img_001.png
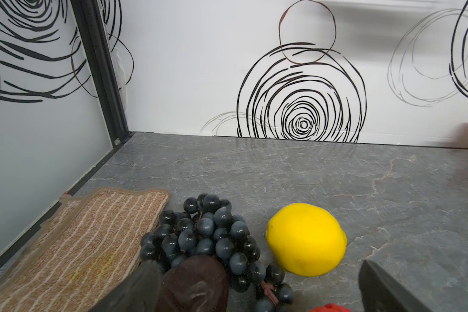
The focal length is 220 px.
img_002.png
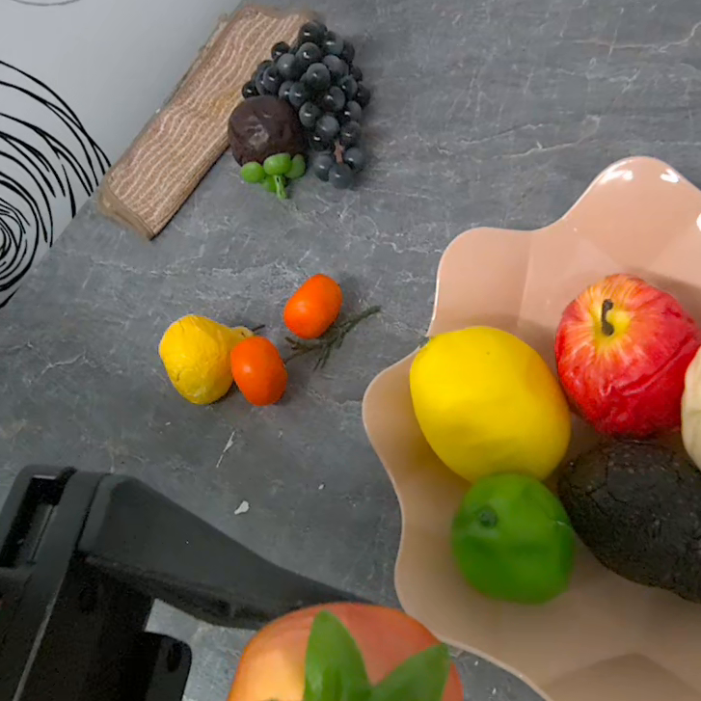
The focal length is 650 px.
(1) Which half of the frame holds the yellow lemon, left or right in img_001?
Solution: Right
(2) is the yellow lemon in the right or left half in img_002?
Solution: Right
